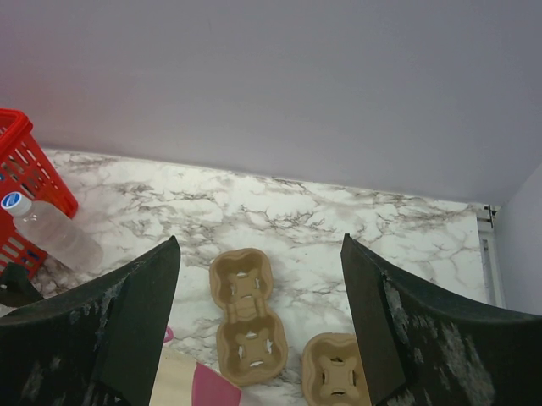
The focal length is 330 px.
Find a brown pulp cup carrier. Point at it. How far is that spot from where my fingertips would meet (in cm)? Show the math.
Where the fingertips would meet: pixel (259, 248), depth ≈ 14.9 cm
Brown pulp cup carrier: pixel (251, 338), depth ≈ 54.4 cm
Forward = object depth - fingertip depth = 54.4 - 14.9 = 39.5 cm
Right of the fingertips ≈ -3.0 cm
Down from the fingertips ≈ 20.0 cm
Total distance = √(forward² + right² + down²) = √(39.5² + (-3.0)² + 20.0²) = 44.4 cm
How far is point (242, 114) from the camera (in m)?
0.605
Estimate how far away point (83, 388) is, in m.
0.075
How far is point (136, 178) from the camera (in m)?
0.755
